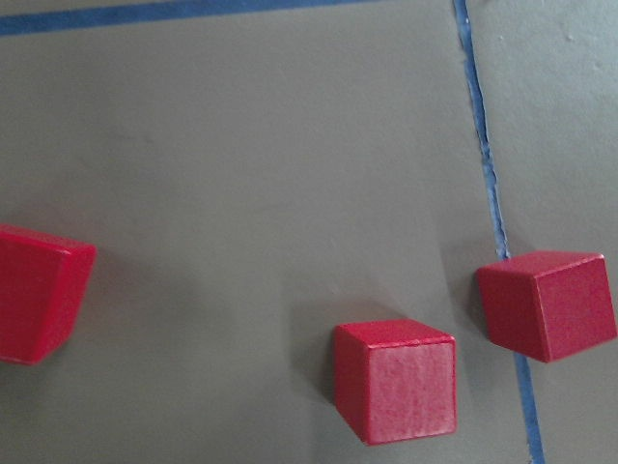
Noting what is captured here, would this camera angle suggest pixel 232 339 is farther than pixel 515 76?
No

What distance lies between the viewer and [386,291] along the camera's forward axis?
0.251 meters

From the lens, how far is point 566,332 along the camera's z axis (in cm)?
21.6

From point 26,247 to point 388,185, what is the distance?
175 mm

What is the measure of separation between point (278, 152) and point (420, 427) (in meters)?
0.151

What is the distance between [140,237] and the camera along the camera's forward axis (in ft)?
0.751

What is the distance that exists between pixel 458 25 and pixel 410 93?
49mm

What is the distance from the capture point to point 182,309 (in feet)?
0.765

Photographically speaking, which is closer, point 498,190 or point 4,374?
point 4,374

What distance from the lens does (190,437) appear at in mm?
235

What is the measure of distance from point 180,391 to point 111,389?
3.4cm

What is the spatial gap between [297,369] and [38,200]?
0.158 m

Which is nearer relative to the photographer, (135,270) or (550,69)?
(135,270)

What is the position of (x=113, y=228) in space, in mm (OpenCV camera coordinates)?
(-99, -3, 227)

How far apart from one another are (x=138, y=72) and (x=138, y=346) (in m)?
0.140

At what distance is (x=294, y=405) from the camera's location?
24.4 centimetres

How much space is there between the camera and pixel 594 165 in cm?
27.1

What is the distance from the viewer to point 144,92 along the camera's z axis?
0.228m

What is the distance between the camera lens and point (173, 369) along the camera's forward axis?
0.765ft

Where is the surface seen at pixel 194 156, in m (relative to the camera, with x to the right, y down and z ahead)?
(-0.059, -0.041, 0.233)

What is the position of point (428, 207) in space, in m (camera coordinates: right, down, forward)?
(0.067, -0.015, 0.254)
